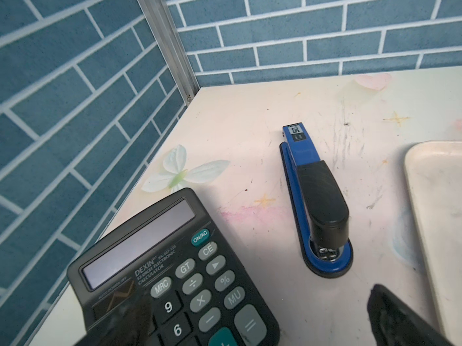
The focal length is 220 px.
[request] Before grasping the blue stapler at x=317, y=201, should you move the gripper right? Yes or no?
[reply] Yes
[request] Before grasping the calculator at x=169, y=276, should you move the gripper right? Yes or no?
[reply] No
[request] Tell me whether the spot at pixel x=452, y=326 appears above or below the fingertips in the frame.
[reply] Below
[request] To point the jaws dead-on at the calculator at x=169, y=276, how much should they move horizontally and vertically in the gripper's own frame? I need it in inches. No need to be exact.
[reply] Left: 3 inches, down: 3 inches
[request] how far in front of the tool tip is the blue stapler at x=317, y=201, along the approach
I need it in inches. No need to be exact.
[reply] 3 inches
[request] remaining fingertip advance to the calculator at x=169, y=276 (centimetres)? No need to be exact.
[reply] 7 centimetres
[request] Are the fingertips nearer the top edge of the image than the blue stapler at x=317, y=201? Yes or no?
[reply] No
